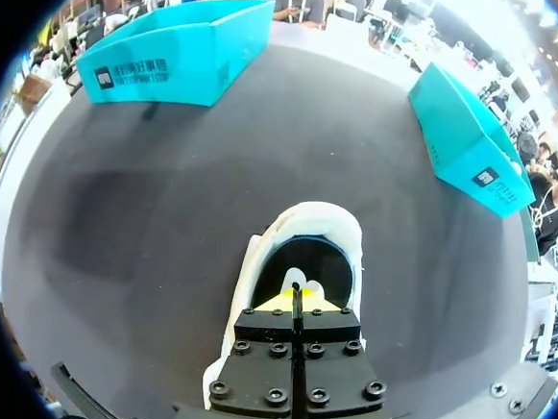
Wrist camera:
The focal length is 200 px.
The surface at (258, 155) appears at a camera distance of 25.3 centimetres.
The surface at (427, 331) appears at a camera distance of 18.3 centimetres.
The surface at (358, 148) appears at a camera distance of 28.4 centimetres.
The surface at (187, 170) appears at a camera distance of 23.2 centimetres.
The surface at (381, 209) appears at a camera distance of 24.6 centimetres.
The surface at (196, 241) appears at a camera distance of 20.1 centimetres.
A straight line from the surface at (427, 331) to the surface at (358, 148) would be 29.3 centimetres long.
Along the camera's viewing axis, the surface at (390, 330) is 18.3 centimetres out.
